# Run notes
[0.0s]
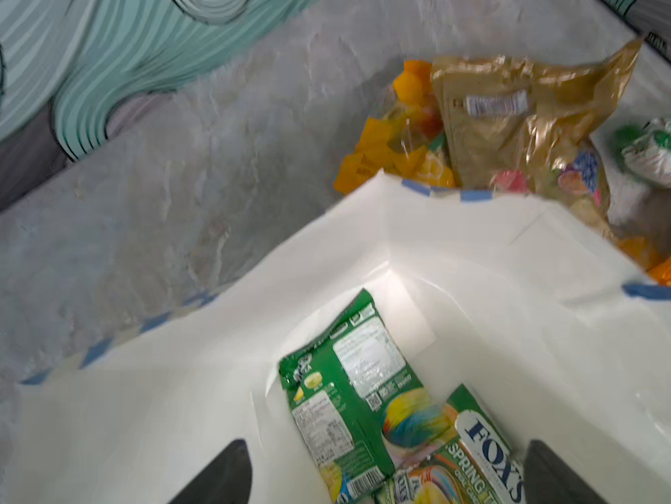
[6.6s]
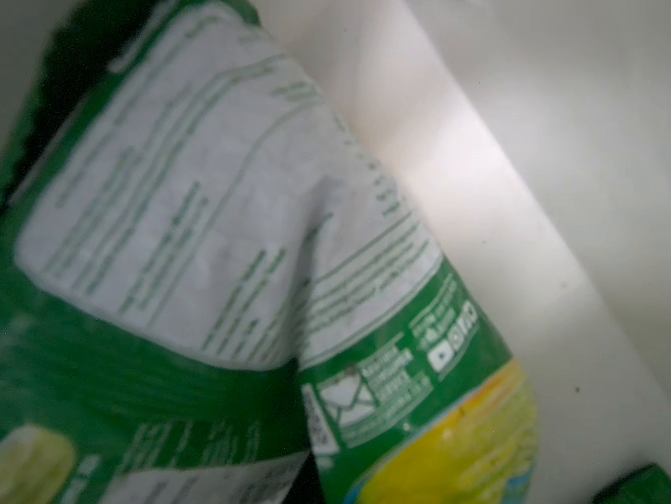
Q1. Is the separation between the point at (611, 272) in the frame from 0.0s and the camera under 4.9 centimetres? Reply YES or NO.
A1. NO

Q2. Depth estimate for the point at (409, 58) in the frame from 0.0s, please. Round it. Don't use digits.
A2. forty-five centimetres

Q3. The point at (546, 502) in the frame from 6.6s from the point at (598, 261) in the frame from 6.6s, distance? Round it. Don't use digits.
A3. six centimetres

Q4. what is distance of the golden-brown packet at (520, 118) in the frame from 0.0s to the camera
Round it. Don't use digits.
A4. thirty centimetres

